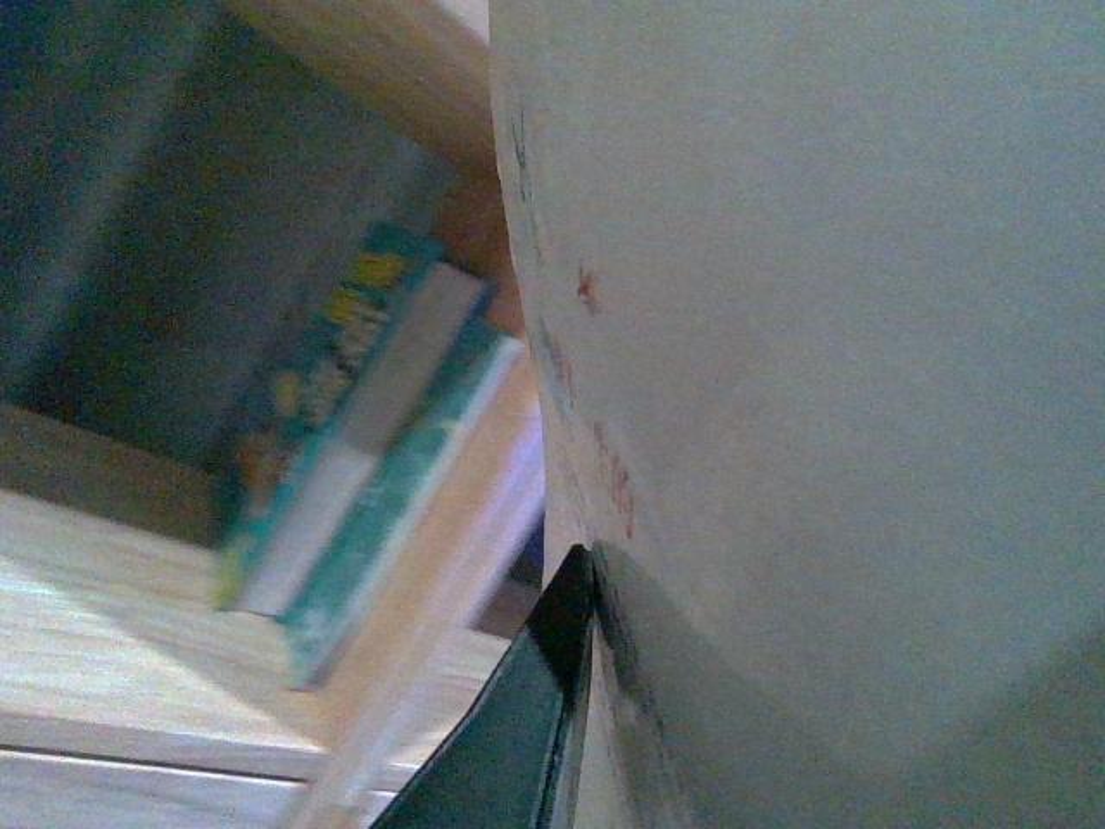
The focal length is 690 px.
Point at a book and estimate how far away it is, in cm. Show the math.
Pixel: (397, 496)
Endpoints: (291, 662), (499, 334)
Size in the image = √((499 − 291)² + (662 − 334)²) = 388 px
Actual size ≈ 22.0 cm
Depth = focal length × actual size / size in the image = 690 × 22.0 / 388 = 39.1 cm
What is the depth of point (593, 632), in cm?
8.8
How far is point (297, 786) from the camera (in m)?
0.334
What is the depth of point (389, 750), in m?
0.351
